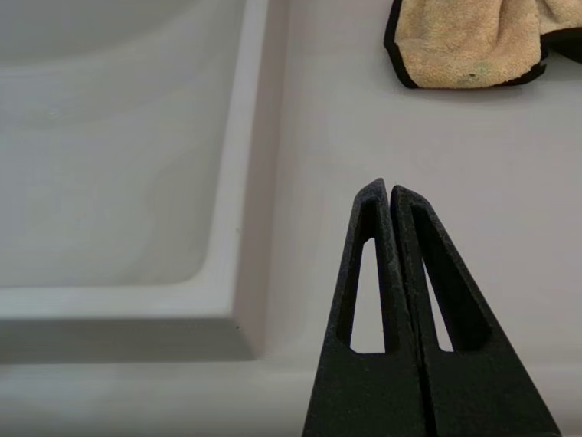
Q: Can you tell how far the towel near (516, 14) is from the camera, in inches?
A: 12.0
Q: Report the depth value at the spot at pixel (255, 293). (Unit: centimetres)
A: 24.0
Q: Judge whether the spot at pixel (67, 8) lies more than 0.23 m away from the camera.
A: Yep.
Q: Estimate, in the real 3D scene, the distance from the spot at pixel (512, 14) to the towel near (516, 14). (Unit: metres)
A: 0.003
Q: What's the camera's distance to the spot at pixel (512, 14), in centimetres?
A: 30.6
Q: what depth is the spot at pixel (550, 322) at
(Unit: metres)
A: 0.230
